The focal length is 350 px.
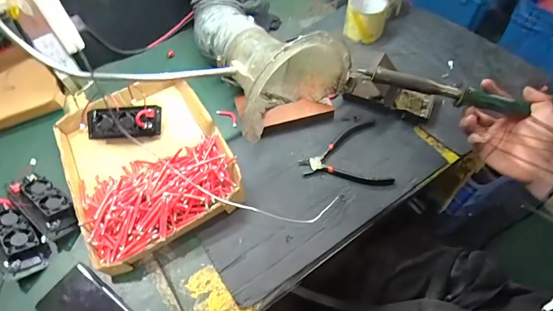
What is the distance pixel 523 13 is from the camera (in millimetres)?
1359

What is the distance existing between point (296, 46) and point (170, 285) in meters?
0.379

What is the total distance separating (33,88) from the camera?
0.712m

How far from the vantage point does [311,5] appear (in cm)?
87.1

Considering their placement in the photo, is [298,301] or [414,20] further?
[414,20]

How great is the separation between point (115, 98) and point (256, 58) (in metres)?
0.307

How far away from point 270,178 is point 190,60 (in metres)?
0.377

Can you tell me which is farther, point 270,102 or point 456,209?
point 456,209

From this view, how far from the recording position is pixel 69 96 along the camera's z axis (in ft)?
2.306

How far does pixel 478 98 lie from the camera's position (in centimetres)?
46.2

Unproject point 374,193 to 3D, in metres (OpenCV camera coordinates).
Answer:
(0.156, 0.061, 0.555)

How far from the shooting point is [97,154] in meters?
0.620

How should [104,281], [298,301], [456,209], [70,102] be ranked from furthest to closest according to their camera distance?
[456,209] → [70,102] → [298,301] → [104,281]

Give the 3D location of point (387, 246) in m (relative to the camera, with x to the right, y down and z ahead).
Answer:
(0.180, 0.147, 0.563)

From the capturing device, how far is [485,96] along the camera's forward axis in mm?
458

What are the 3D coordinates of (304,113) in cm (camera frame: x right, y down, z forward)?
(5.1, -7.6, 62.5)

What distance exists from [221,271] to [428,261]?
0.317 m

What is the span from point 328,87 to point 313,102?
0.039 meters

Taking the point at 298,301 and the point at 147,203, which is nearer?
the point at 147,203

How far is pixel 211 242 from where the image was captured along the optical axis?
20.49 inches

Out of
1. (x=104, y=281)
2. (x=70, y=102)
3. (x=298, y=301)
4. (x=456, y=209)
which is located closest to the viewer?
(x=104, y=281)

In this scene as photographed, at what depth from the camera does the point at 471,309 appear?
480 mm
